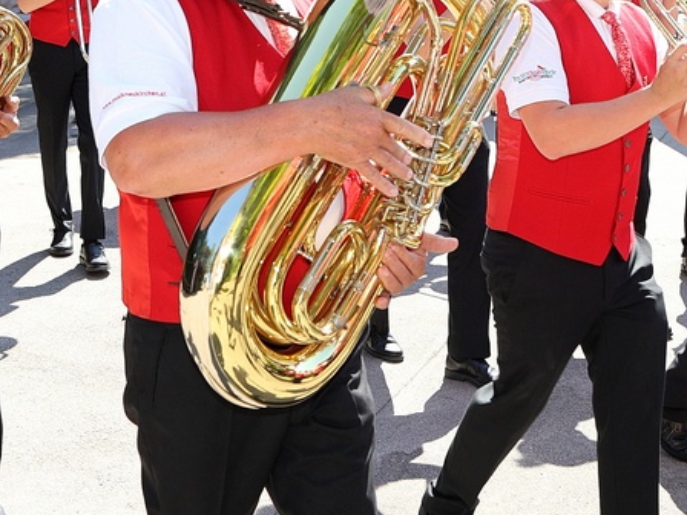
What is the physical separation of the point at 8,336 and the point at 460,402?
7.07 feet

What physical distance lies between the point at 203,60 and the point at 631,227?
4.94ft

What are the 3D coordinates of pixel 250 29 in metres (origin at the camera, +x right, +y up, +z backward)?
(-0.19, 0.47, -2.42)

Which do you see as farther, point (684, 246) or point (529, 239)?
point (684, 246)

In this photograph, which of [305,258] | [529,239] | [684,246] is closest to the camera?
[305,258]

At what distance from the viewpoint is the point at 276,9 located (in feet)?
7.88

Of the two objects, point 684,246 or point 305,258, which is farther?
point 684,246

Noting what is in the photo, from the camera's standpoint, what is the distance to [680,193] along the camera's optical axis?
870 cm

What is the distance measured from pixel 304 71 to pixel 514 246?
141 centimetres

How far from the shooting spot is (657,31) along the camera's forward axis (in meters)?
3.74

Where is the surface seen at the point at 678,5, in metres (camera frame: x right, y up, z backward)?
(1.08, 0.81, -3.64)

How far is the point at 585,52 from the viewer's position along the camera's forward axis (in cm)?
323

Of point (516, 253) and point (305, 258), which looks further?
point (516, 253)

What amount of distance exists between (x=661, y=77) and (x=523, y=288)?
74cm

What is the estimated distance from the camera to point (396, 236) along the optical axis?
2.41m

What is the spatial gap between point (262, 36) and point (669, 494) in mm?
2587

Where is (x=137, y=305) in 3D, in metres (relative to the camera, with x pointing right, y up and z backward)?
(-0.43, -0.10, -2.56)

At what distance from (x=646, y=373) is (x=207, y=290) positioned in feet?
5.34

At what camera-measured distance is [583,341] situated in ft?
11.2

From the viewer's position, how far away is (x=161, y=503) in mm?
2588

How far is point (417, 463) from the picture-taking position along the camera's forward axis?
4504 mm

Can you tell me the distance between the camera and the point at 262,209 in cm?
220

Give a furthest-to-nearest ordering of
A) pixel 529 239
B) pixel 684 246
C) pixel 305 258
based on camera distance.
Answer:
pixel 684 246
pixel 529 239
pixel 305 258
